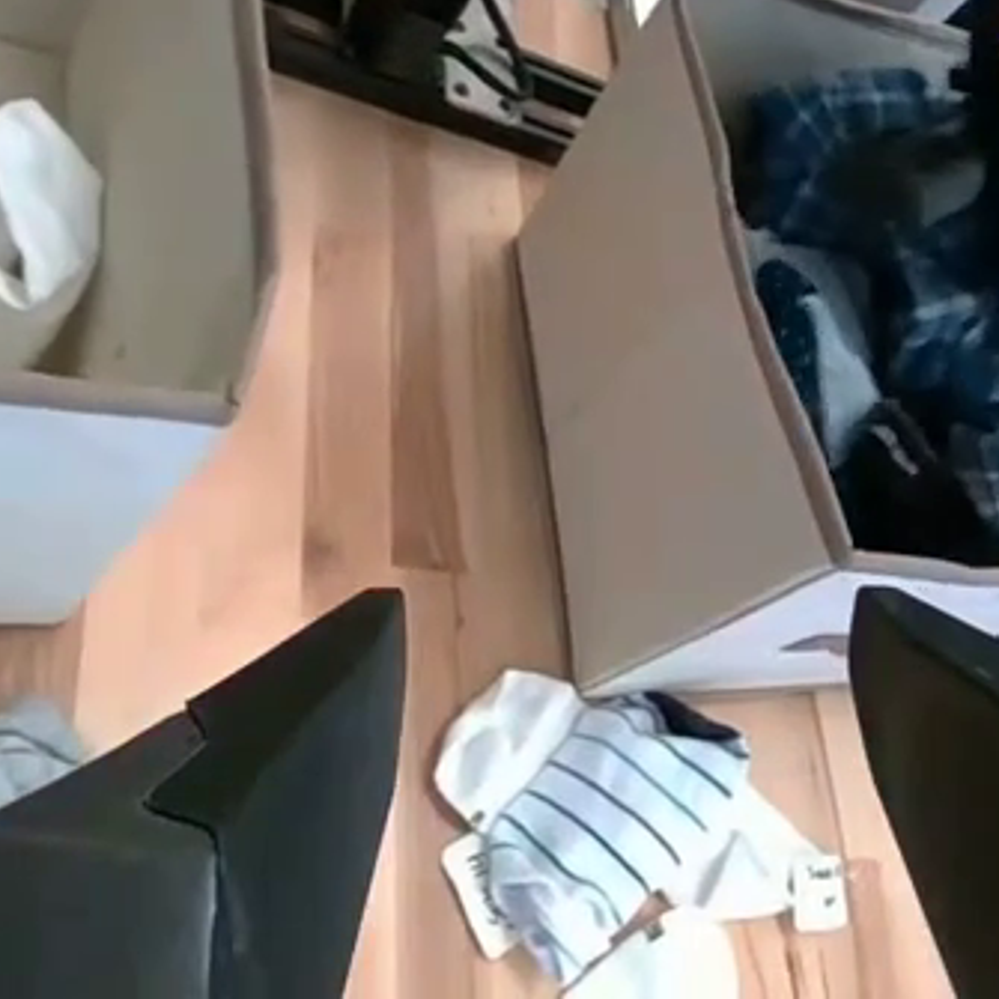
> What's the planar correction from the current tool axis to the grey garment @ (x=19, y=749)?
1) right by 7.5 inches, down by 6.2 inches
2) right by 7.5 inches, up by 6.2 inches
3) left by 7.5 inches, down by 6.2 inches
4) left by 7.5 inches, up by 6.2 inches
3)
